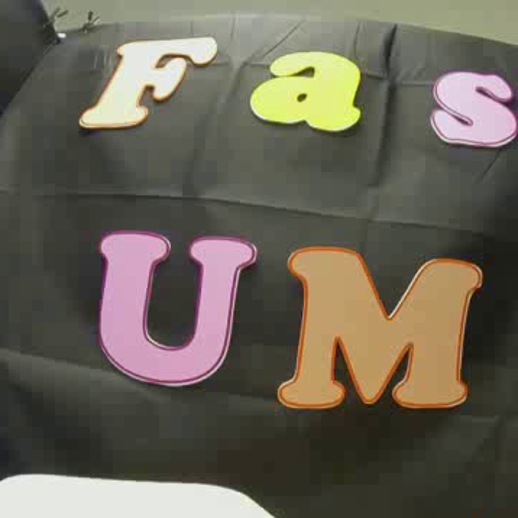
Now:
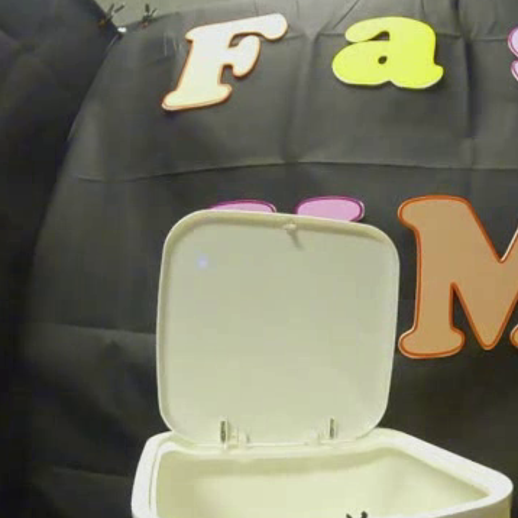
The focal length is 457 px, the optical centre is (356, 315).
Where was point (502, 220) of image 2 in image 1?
[395, 276]
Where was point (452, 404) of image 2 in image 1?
[332, 454]
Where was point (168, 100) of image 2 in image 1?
[85, 117]
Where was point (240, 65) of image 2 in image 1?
[162, 88]
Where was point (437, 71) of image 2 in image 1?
[354, 114]
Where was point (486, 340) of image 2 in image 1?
[367, 395]
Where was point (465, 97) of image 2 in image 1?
[377, 143]
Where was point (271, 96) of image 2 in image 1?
[185, 124]
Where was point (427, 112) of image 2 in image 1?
[336, 156]
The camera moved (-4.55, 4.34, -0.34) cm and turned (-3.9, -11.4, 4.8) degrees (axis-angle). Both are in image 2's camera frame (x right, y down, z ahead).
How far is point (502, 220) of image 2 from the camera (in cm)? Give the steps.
Match in image 1: (395, 276)
Lens distortion: too large to triangulate
Estimated depth: about 74.2 cm
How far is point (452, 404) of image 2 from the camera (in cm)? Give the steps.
Match in image 1: (332, 454)
Lens distortion: too large to triangulate
Estimated depth: about 76.0 cm
